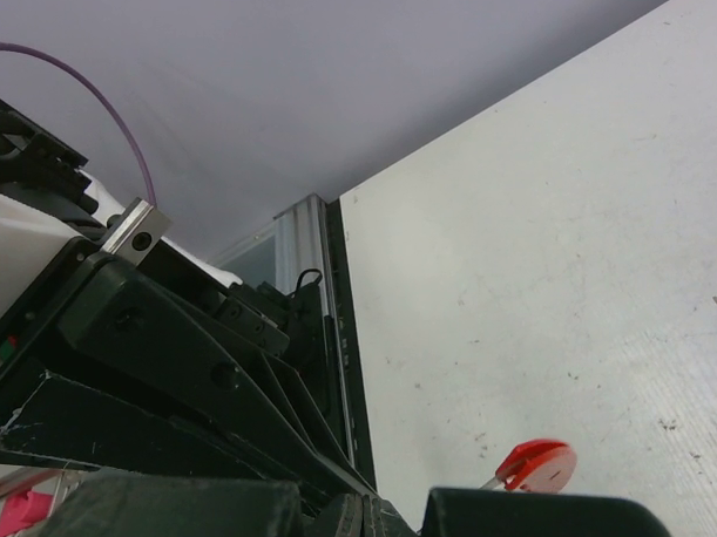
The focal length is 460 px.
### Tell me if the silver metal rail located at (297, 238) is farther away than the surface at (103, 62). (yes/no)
Yes.

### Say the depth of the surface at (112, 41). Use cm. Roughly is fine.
56

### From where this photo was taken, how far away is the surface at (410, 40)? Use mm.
632

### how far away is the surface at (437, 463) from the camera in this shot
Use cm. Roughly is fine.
43

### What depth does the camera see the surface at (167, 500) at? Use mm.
39

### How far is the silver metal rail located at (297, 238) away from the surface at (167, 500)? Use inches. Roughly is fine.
27

